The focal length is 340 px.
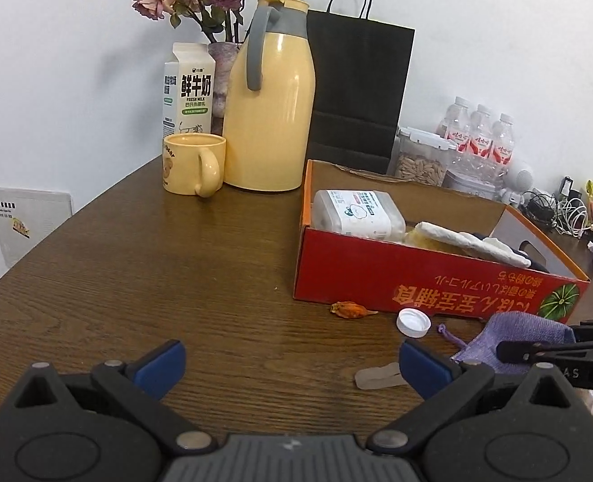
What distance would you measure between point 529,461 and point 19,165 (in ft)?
3.933

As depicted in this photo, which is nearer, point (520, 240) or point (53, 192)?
point (520, 240)

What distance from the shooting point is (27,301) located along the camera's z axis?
228 millimetres

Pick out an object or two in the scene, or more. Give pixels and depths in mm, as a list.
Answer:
- white bottle cap (413, 322): 272 mm
- yellow thermos (269, 108): 466 mm
- red cardboard box (430, 279): 271 mm
- purple drawstring bag (516, 337): 242 mm
- dried orange bud (350, 310): 277 mm

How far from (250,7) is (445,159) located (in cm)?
51.7

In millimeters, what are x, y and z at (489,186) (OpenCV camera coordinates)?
(410, -120, 624)

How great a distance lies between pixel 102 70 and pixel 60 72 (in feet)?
0.494

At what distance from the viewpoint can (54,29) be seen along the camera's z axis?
1.943ft

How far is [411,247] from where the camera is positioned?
0.844 feet

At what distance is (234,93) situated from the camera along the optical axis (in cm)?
47.1

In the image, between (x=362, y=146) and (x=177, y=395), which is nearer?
(x=177, y=395)

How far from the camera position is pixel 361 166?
25.25 inches

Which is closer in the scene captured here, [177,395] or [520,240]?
[177,395]

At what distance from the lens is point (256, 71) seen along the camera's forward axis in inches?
16.38

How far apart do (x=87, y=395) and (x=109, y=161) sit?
856 millimetres

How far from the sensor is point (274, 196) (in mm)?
512

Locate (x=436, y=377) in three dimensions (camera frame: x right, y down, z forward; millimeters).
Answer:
(48, 46, 102)

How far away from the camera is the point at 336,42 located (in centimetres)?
54.8
